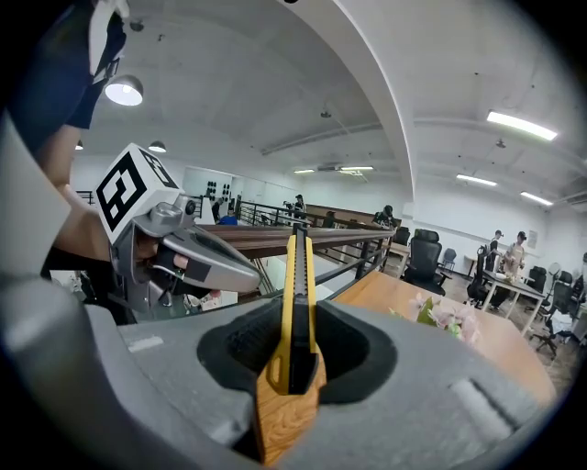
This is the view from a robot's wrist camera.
Point (275,107) has a depth from the camera of 105.9 inches.
Point (414,244) sits 67.3 inches from the camera.
The camera sees the knife @ (299,304) at a depth of 4.3 inches.
In camera coordinates, point (293,130) has a depth of 145.0 inches.
The distance between the camera and point (265,322) comes out to 3.2 inches.
